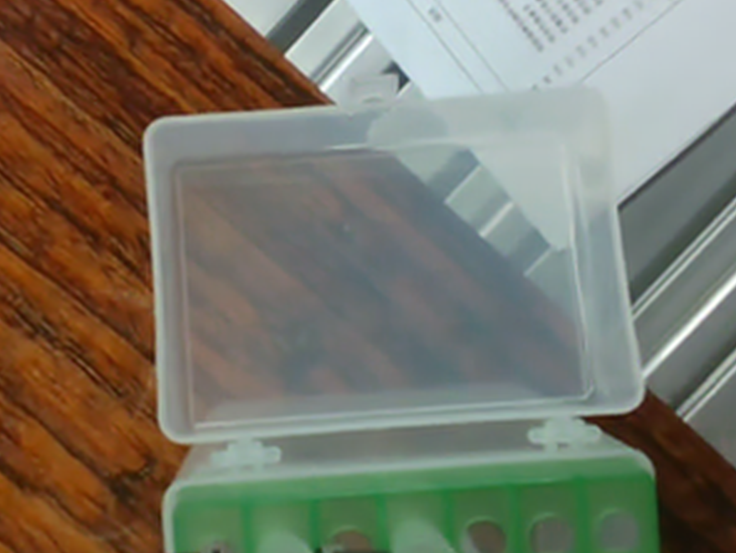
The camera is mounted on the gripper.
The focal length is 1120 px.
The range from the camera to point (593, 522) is 28.5 centimetres.
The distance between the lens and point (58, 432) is 40.6 centimetres.
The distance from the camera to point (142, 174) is 40.1 centimetres.
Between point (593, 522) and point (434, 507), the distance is 4.0 centimetres.
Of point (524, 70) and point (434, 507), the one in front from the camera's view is point (434, 507).
